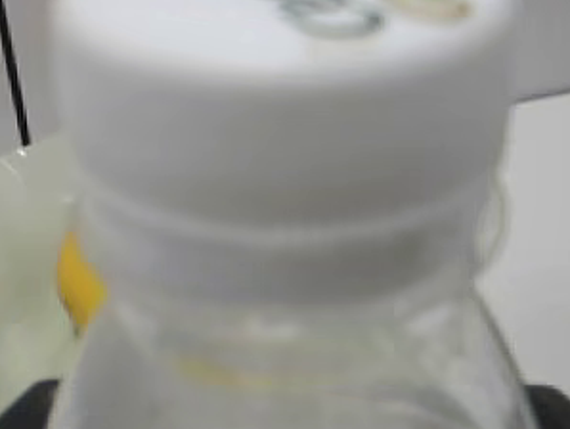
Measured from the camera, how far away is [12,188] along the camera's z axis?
16.11 inches

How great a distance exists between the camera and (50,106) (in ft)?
1.545

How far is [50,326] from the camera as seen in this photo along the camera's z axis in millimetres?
406

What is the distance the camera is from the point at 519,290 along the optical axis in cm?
43.2

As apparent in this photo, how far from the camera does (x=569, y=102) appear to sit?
559 millimetres

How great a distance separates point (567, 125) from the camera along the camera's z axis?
0.541 metres

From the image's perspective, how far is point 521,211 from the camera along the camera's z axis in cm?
47.7

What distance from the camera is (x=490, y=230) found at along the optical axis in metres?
0.463

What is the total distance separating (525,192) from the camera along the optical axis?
1.609 feet

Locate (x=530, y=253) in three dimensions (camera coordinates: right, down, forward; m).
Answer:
(0.117, 0.019, 0.451)
